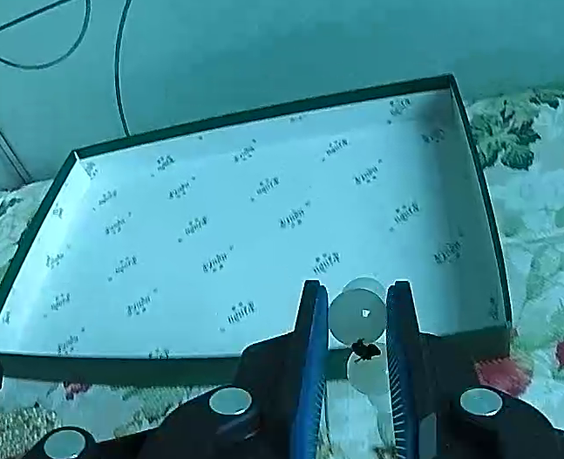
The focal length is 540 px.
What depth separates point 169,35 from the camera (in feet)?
1.410

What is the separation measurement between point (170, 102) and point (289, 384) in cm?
42.7

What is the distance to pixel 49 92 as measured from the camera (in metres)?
0.484

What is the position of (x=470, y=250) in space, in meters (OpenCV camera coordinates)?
(0.108, 0.014, 0.297)

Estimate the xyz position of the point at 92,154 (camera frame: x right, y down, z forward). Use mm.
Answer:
(-171, -63, 457)

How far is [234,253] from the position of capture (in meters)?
0.359

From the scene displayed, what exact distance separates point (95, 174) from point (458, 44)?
33.9 cm

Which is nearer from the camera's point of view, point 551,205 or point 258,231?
point 551,205

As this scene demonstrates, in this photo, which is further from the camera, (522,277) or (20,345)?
(20,345)

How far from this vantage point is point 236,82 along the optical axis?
1.498ft

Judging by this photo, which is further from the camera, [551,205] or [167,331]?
[167,331]

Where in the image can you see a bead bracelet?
(358, 312)

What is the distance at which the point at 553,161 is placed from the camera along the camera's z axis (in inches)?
12.85

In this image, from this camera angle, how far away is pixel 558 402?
0.733ft

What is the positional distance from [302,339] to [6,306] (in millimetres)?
332

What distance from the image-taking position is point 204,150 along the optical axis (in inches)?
17.22

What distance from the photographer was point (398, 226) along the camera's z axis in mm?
330

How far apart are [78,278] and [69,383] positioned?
0.091m
